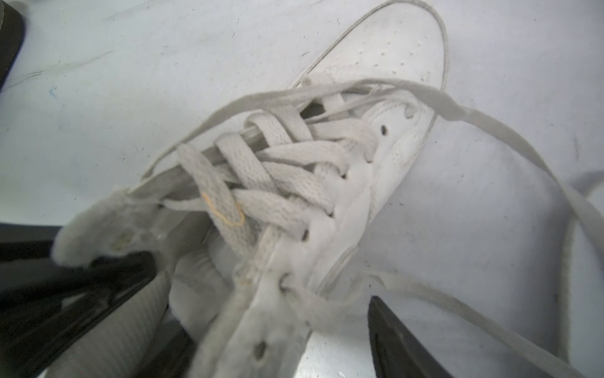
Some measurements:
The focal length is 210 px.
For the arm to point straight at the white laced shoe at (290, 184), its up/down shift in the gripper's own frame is 0.05 meters up.
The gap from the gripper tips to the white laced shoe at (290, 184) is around 0.05 meters.
